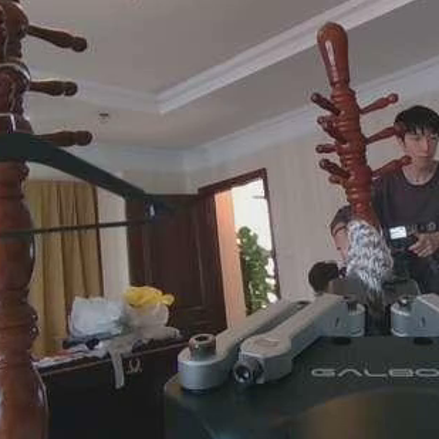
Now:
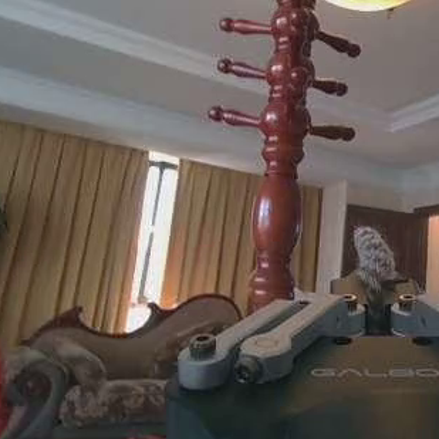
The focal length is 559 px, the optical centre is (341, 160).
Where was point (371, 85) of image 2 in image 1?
[130, 69]
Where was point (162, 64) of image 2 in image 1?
out of view
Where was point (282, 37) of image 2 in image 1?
out of view
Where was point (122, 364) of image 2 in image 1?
out of view
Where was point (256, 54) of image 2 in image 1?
out of view
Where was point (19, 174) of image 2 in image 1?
out of view
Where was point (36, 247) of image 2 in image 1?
out of view
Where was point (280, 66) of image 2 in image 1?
out of view
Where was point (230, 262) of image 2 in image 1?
out of view
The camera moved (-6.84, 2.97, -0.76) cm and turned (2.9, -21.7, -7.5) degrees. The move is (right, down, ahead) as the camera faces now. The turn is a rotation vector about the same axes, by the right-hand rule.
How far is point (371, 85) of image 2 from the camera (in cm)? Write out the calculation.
Match in image 1: (130, 69)
Lens distortion: small
Without the rotation = (130, 69) rotated by (-2.9, 21.7, 7.5) degrees = (362, 91)
Parallax in x = 362 - 371 = -9 px, too small to triangulate
Estimated depth ≈ 407.5 cm
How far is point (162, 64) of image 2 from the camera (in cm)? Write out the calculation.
Match in image 1: out of view, so can't triangulate
Estimated depth ≈ 364.9 cm
